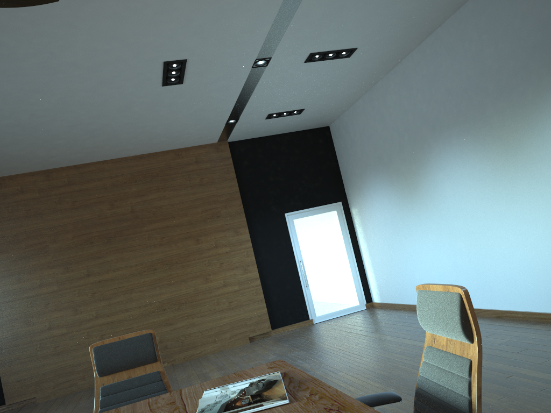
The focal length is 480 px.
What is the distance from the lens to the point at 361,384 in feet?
15.1

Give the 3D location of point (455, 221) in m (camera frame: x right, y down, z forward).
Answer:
(2.43, -0.10, 6.44)

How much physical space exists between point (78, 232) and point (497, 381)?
6724 millimetres

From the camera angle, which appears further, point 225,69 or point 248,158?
point 248,158

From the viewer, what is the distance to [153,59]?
5058 mm

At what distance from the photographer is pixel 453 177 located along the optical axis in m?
6.30

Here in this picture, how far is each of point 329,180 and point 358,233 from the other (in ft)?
3.85

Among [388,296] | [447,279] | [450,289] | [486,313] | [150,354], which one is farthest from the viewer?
[388,296]

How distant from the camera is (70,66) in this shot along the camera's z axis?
4780 millimetres

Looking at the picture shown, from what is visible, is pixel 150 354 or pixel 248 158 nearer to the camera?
pixel 150 354

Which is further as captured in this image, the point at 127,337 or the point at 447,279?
the point at 447,279

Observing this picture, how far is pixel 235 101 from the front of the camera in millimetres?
6931

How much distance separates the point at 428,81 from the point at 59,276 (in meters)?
6.45

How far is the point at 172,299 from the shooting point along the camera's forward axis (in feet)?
27.2

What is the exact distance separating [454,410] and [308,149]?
26.2 ft

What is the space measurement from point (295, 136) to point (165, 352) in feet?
15.4

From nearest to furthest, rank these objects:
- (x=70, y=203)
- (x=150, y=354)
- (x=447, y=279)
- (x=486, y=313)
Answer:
(x=150, y=354), (x=486, y=313), (x=447, y=279), (x=70, y=203)

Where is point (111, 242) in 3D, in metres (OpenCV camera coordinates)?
(-2.81, 0.24, 8.16)

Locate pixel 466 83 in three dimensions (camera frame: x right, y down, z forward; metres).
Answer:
(2.29, -1.74, 5.71)

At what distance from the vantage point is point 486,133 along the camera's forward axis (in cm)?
557

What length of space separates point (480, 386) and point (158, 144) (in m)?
7.32

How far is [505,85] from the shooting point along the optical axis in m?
5.16

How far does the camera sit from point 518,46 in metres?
4.89
